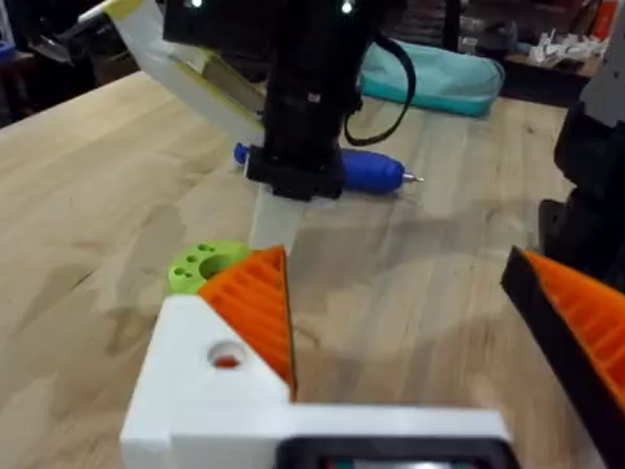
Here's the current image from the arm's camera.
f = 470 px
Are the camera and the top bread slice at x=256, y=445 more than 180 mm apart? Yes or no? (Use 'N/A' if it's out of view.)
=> N/A
Any lime-green disc in view? Yes or no?
=> Yes
Estimate the true distance between the spot at x=555, y=244 and the spot at x=315, y=279. Tell me briefly.
=> About 230 mm apart.
